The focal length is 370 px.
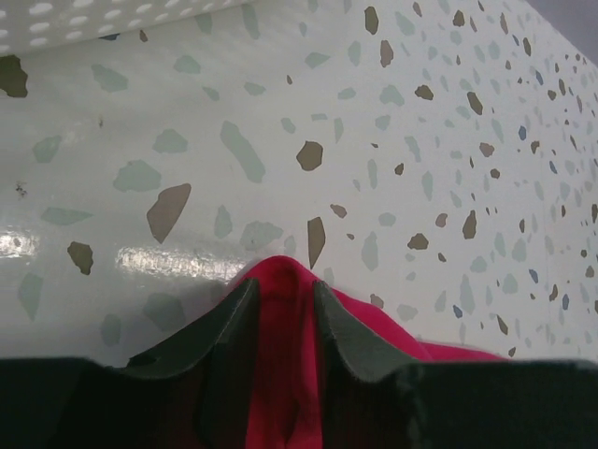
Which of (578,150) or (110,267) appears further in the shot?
(578,150)

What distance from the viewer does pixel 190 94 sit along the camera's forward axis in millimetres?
162

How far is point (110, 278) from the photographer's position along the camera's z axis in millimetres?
136

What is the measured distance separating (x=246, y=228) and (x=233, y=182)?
22 mm

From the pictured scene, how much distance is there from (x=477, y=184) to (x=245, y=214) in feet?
0.63

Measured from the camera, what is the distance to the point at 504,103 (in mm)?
313

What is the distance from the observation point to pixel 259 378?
5.95 inches

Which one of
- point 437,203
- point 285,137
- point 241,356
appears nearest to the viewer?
point 241,356

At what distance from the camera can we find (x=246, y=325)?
10.7 centimetres

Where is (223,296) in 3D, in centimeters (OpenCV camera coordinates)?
(-3.5, 3.0, 15.8)

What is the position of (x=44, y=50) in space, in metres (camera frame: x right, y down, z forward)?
(-0.097, -0.066, 0.134)

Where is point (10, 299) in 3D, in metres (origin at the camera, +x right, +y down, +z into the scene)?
(-0.098, 0.024, 0.120)

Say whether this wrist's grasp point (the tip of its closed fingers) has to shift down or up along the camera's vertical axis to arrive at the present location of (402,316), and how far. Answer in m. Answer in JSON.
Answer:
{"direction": "down", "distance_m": 0.028}

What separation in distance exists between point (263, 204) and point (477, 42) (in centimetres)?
25.4

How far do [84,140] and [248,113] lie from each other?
72 mm

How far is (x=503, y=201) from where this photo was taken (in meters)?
0.29

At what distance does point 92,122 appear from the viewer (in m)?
0.14

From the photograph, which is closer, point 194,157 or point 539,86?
point 194,157

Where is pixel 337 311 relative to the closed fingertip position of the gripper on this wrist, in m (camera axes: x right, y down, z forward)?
(0.018, 0.000, -0.042)

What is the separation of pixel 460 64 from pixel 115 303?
0.952 feet

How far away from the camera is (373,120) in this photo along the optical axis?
22.3cm

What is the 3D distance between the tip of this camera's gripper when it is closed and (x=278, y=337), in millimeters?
25

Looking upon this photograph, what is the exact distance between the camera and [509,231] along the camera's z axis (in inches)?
11.42

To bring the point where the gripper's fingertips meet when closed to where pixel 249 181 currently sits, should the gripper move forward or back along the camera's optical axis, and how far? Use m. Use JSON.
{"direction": "forward", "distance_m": 0.024}

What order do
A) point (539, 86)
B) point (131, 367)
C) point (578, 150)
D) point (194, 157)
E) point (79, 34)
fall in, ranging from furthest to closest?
point (578, 150) > point (539, 86) > point (194, 157) > point (79, 34) > point (131, 367)

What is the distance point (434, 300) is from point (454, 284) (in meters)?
0.02

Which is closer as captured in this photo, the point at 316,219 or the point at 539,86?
the point at 316,219
